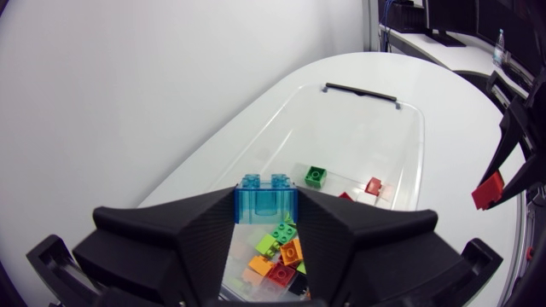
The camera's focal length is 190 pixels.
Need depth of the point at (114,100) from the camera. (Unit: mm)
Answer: 307 millimetres
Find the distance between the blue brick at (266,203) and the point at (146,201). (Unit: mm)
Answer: 460 millimetres
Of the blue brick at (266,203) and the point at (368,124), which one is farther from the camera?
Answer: The point at (368,124)
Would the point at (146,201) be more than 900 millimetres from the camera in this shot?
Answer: Nope
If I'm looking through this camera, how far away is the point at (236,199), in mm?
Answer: 91 millimetres
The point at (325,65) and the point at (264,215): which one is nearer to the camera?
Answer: The point at (264,215)
